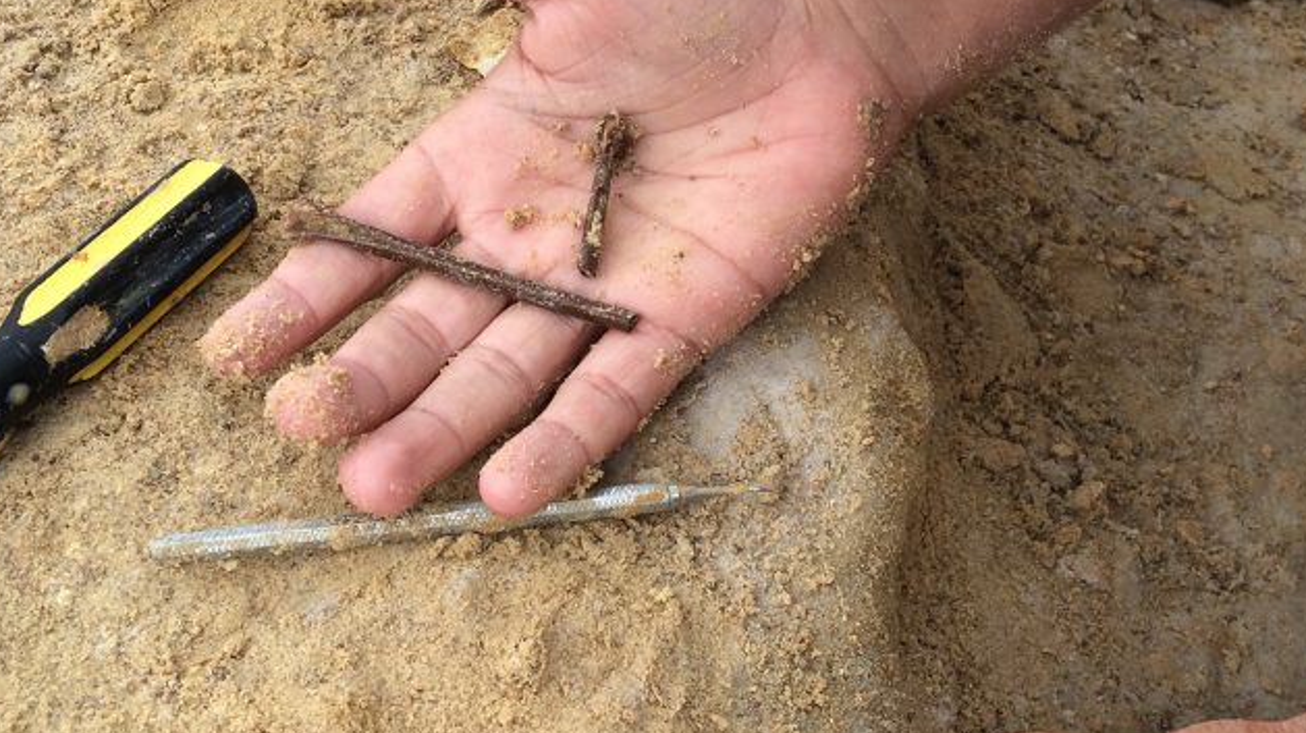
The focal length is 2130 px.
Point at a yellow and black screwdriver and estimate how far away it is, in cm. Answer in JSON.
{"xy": [52, 337], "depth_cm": 50.1}
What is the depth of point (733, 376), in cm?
53.8
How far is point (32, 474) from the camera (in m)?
0.506
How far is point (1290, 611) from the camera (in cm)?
58.9
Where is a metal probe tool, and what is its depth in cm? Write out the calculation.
Location: (424, 522)
Edge pixels: (148, 549), (773, 493)
Apparent span = √((773 - 148)² + (549 - 493)²) = 628 px
True span ≈ 14.7 cm
Depth = focal length · true span / apparent span = 2130 · 14.7 / 628 = 49.9 cm
